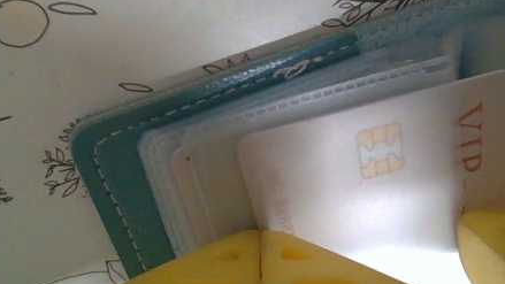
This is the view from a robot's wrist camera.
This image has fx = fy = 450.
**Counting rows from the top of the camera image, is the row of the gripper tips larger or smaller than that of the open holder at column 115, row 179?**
larger

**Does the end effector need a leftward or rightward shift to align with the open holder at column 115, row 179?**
left

